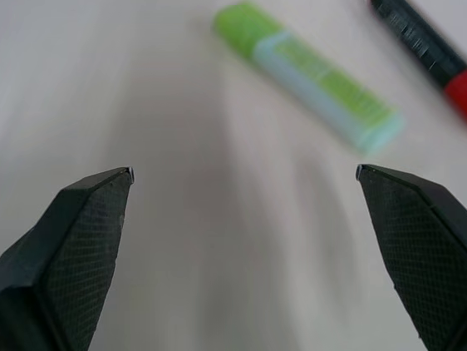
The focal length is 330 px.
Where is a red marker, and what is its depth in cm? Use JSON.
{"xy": [436, 55], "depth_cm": 18.0}
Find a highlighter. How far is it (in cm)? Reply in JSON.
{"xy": [307, 76], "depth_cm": 16.3}
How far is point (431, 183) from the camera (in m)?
0.074
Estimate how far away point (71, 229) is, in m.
0.063
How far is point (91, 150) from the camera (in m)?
0.141
